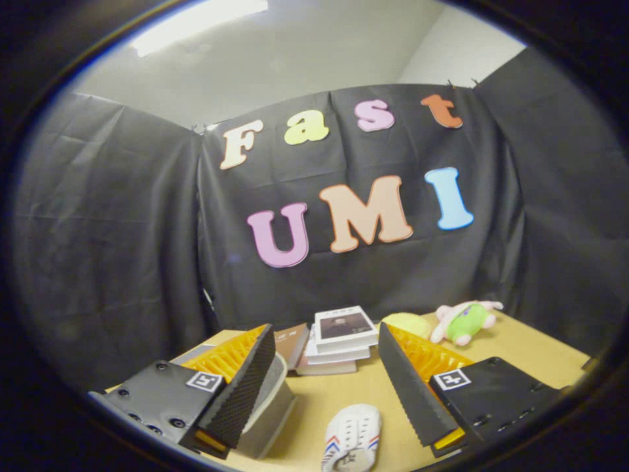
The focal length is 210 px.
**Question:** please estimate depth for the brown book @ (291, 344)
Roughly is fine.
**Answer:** 55 centimetres

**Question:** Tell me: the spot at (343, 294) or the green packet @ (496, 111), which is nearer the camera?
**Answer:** Not visible

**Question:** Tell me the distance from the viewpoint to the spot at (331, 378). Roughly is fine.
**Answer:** 43 centimetres

